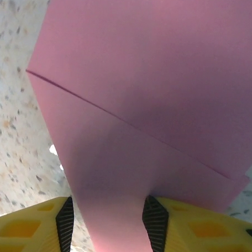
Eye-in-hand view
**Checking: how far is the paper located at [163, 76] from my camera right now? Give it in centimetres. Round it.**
Roughly 8 centimetres from the viewpoint.

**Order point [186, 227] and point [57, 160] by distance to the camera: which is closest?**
Point [186, 227], it seems.

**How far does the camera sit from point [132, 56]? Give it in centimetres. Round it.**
8 centimetres from the camera.

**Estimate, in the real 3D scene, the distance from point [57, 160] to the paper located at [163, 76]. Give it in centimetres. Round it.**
Approximately 6 centimetres.

